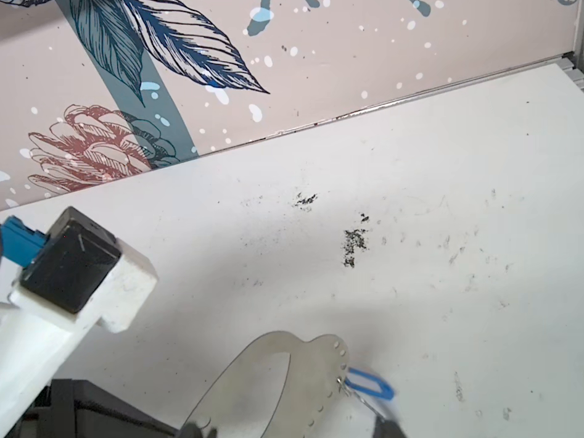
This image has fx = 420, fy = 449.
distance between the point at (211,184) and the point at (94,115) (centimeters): 23.1
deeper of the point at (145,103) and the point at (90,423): point at (145,103)
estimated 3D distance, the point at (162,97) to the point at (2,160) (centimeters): 31.0
